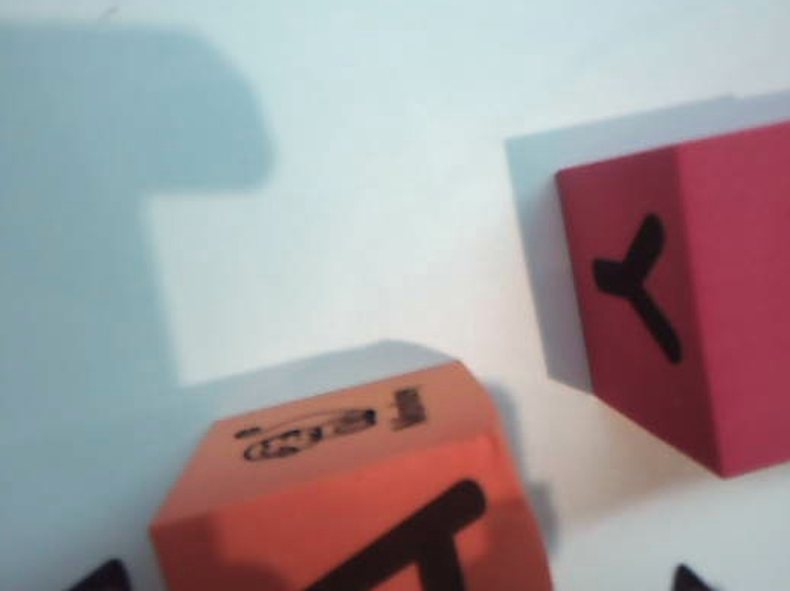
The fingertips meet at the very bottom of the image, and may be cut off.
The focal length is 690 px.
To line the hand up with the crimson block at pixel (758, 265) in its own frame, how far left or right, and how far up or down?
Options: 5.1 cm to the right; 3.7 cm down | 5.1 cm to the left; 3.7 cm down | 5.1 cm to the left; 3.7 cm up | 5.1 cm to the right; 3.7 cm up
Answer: 5.1 cm to the right; 3.7 cm up
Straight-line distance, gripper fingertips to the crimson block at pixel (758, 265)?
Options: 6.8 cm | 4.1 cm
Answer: 6.8 cm
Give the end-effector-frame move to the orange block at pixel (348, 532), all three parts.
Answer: 0.6 cm to the left; 0.9 cm up; 0.2 cm forward.
